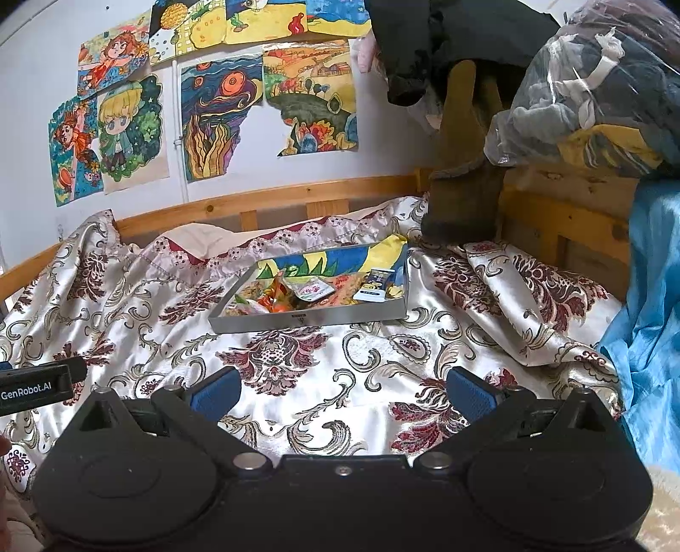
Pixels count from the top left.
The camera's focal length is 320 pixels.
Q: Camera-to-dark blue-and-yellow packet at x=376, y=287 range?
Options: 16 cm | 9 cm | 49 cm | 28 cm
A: 49 cm
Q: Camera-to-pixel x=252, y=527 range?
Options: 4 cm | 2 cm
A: 4 cm
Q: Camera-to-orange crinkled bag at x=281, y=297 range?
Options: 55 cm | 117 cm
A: 55 cm
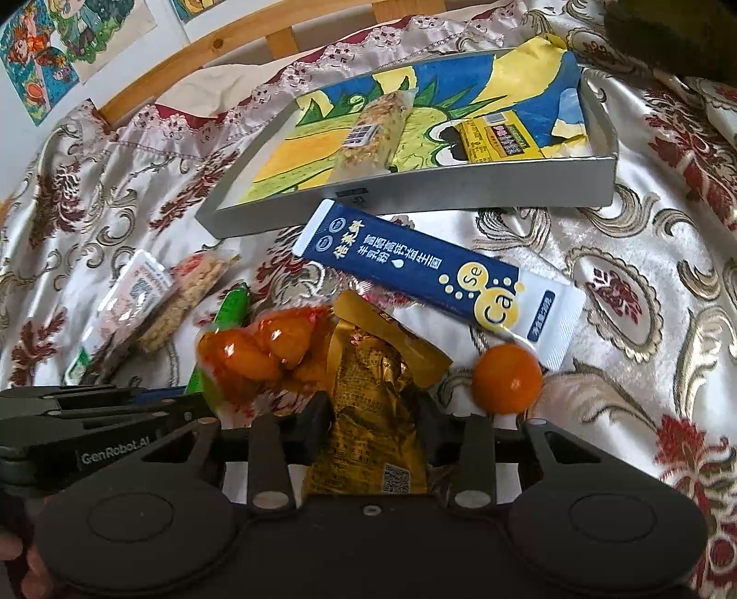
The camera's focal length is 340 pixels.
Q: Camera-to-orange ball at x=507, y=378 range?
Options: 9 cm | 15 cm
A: 15 cm
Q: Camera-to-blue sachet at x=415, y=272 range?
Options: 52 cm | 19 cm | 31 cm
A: 19 cm
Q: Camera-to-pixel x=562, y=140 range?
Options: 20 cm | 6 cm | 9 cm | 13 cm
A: 20 cm
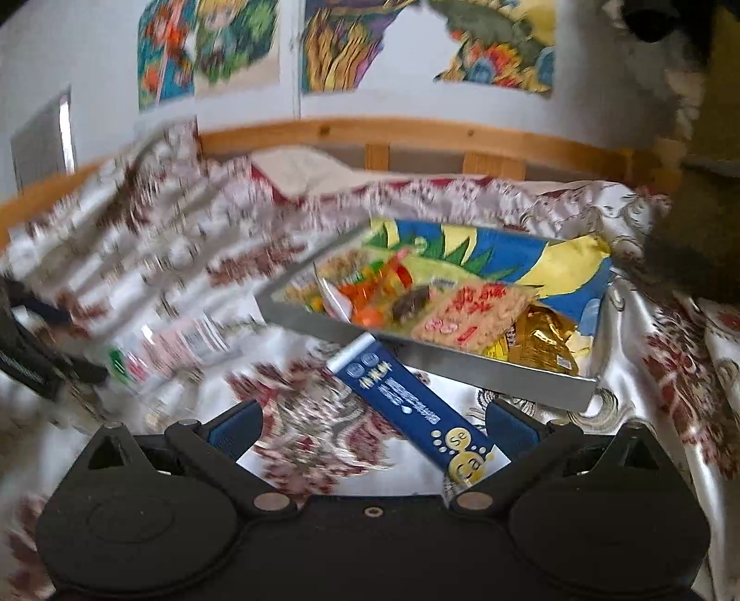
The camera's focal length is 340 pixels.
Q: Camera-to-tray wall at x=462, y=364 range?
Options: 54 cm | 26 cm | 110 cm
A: 26 cm
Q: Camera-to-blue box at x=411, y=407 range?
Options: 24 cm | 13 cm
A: 24 cm
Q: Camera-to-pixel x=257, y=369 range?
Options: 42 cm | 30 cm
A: 30 cm
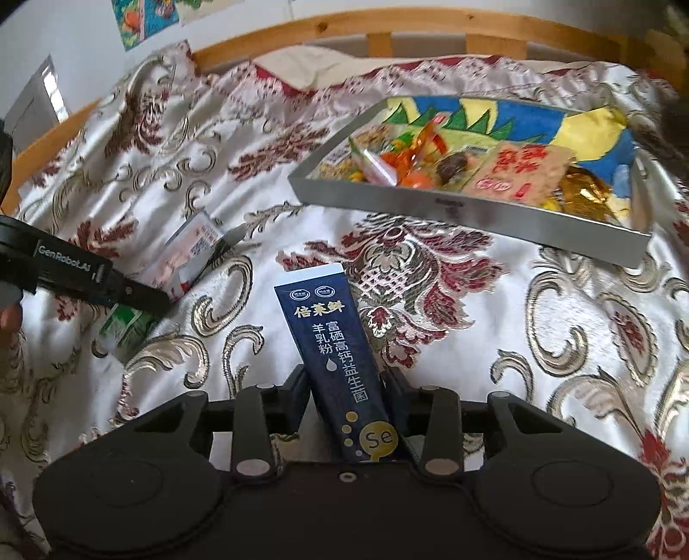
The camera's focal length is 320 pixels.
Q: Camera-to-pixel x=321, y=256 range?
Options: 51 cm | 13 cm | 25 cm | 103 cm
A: 25 cm
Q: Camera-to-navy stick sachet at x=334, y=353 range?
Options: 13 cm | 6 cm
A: 13 cm
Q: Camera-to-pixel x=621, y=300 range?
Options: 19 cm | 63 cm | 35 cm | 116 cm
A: 19 cm
